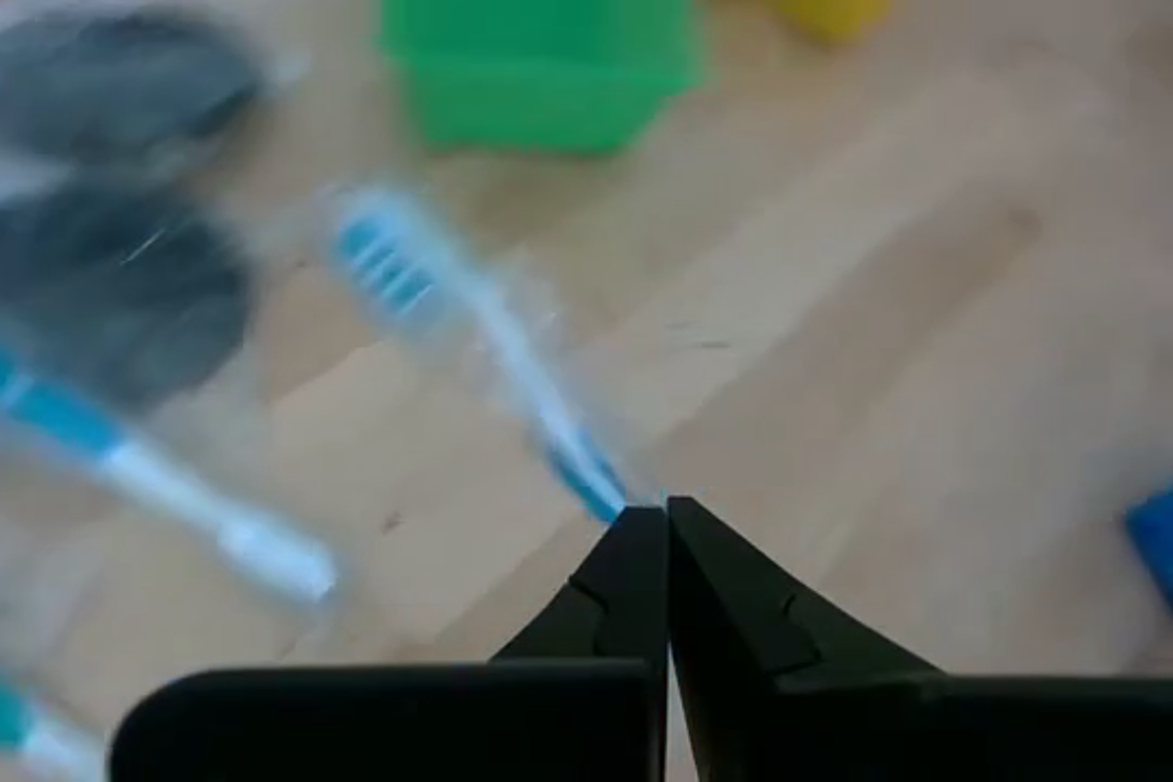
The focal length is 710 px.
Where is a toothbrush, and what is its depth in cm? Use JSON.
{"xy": [289, 561], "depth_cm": 22.8}
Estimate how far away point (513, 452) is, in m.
0.26
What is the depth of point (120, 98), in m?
0.26
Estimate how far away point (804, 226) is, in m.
0.32
